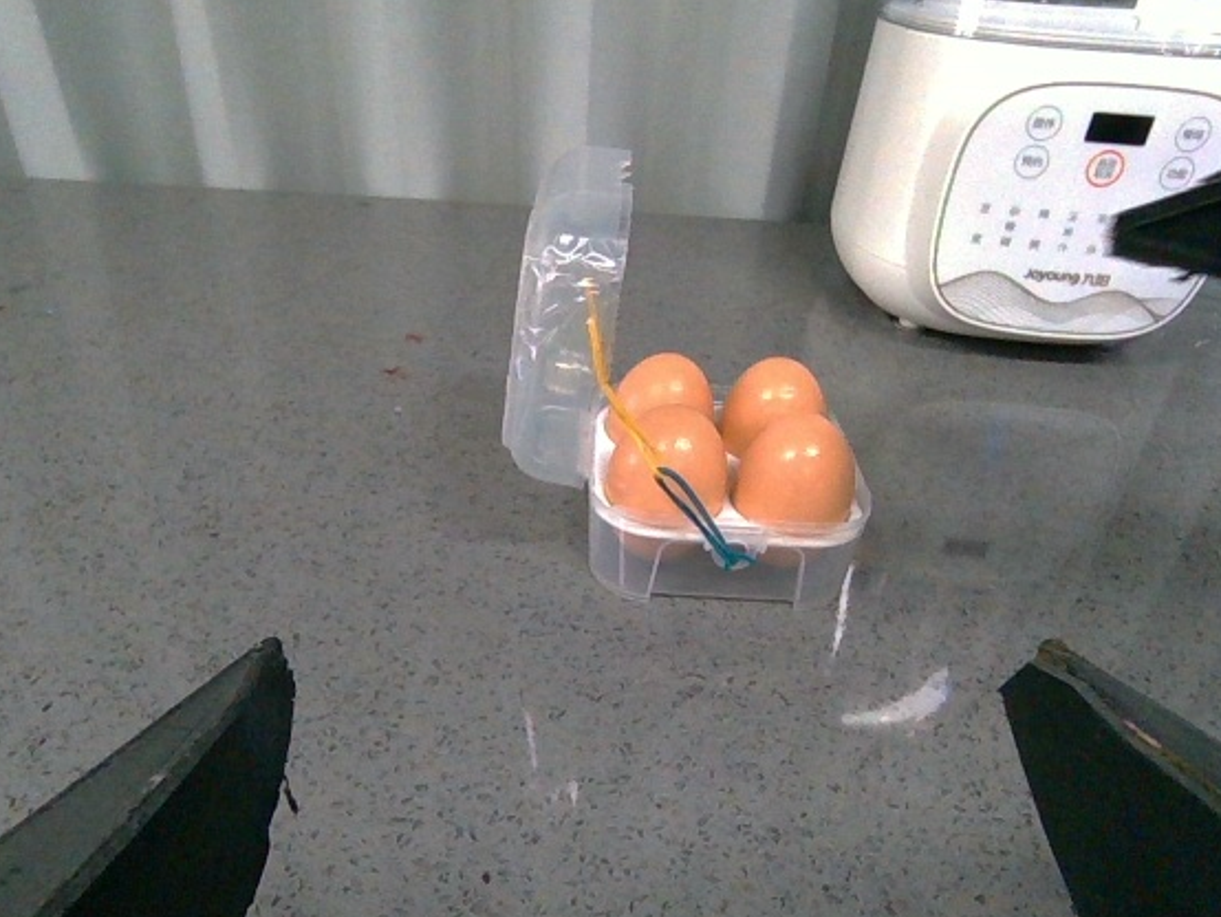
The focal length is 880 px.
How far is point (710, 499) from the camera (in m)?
0.303
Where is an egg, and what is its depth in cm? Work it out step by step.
Pixel: (796, 464)
Endpoints: (739, 469), (854, 469)
Size in pixels = 854 - 739 = 115 px
Actual size ≈ 3.9 cm
Distance from the camera = focal length * actual size / size in pixels = 880 * 3.9 / 115 = 29.8 cm
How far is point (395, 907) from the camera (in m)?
0.216
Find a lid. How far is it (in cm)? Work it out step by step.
Pixel: (580, 221)
Endpoints: (517, 305), (613, 320)
Size in pixels = sqrt((613 - 517)^2 + (320 - 305)^2) = 97 px
Actual size ≈ 3.0 cm
Distance from the camera = focal length * actual size / size in pixels = 880 * 3.0 / 97 = 27.2 cm
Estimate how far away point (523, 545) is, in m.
0.343
